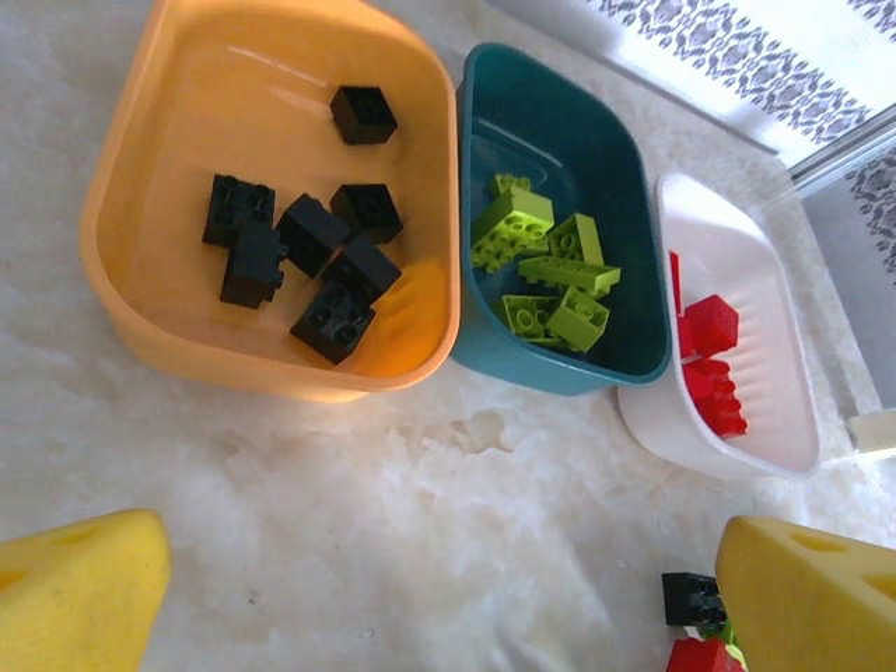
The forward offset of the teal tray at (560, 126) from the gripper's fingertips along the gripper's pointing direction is 0.407 metres.
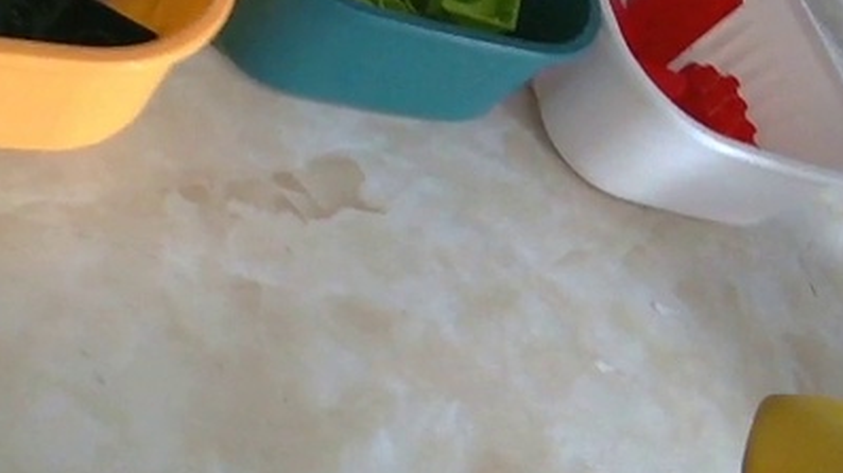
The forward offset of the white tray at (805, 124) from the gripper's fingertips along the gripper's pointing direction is 0.311 metres.
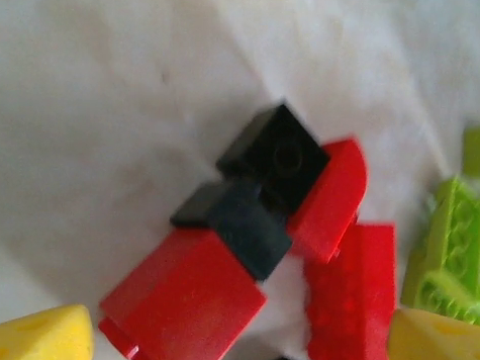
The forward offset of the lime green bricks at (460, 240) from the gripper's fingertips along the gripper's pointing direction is 0.110 metres.
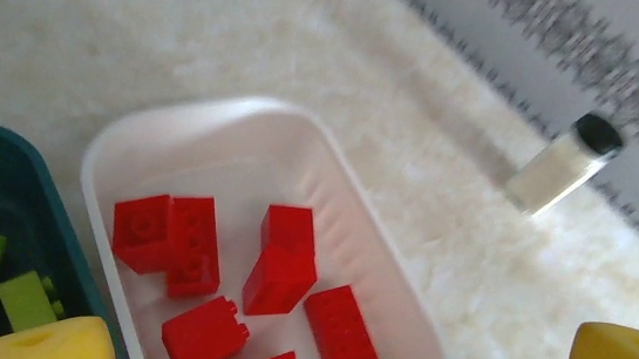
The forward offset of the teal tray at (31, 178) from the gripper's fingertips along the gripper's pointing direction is 0.168 metres.
